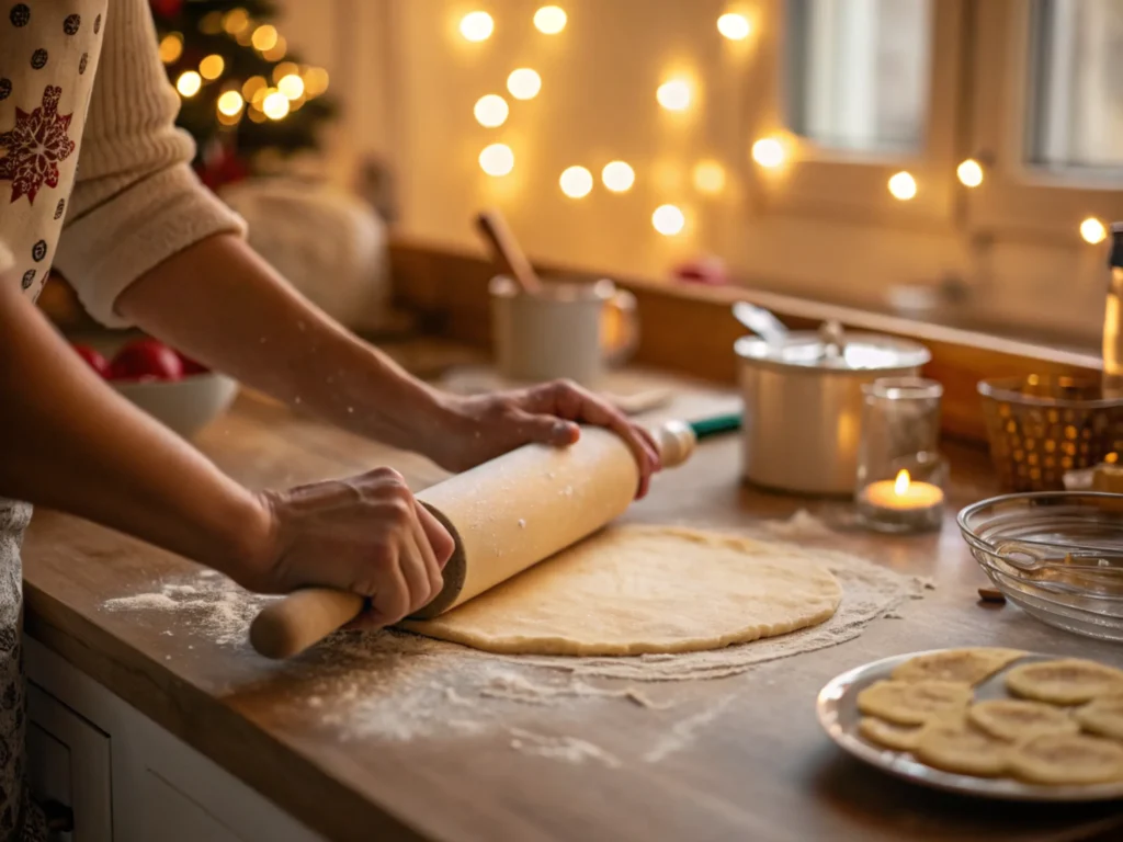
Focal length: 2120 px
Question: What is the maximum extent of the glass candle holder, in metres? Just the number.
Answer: 0.12

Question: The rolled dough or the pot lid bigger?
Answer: rolled dough

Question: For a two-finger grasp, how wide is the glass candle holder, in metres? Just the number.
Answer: 0.07

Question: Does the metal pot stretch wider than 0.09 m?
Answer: Yes

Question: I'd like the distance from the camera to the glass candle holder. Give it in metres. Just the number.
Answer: 1.59

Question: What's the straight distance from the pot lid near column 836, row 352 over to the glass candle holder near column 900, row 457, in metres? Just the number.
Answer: 0.12

